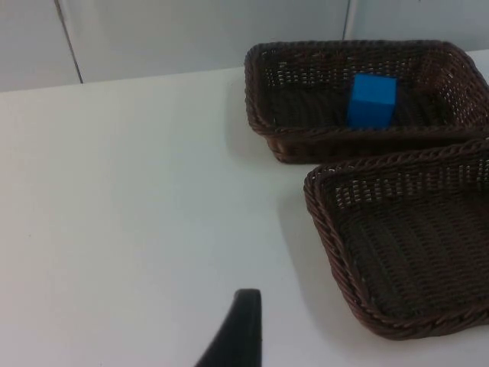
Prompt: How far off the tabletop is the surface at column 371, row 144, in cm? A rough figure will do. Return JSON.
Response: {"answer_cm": 5}

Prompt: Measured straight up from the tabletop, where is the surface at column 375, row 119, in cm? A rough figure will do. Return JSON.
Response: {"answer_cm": 5}

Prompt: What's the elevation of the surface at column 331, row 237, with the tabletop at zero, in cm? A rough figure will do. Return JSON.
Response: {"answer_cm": 6}

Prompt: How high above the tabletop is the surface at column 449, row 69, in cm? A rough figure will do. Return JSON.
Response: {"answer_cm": 5}

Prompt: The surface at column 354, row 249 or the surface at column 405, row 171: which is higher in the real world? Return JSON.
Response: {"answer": "surface at column 405, row 171"}

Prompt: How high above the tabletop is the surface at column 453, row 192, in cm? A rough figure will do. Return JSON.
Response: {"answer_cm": 2}

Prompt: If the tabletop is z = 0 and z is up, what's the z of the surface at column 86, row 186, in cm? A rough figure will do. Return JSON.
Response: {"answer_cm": 0}

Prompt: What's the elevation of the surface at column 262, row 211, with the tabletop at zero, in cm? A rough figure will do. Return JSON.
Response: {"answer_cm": 0}

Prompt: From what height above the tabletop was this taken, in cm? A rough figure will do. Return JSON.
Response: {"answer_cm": 40}

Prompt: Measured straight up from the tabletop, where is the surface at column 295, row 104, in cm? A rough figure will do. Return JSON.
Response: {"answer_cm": 2}

